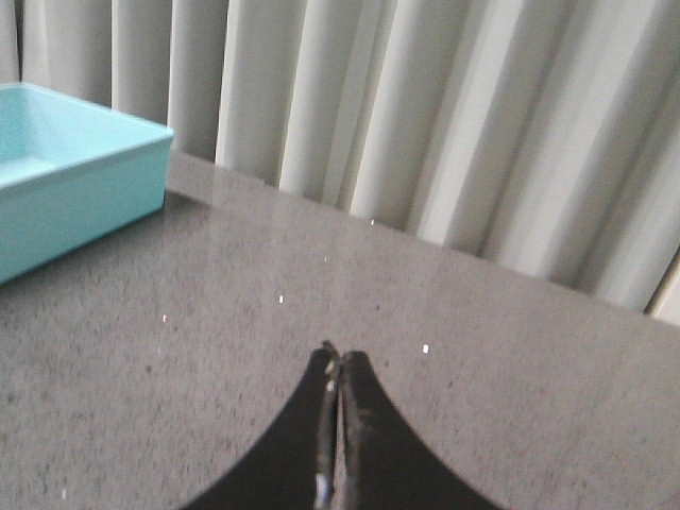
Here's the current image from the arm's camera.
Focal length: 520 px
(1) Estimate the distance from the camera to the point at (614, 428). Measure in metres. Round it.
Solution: About 0.46 metres.
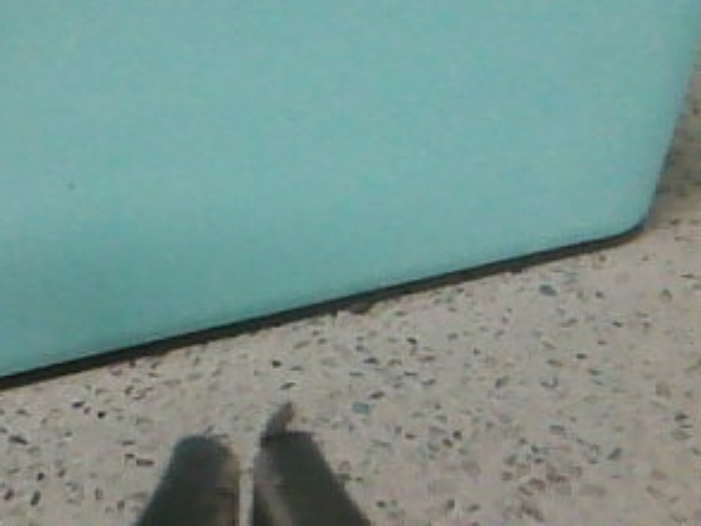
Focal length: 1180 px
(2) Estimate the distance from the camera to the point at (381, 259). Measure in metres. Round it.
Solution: About 0.21 metres.
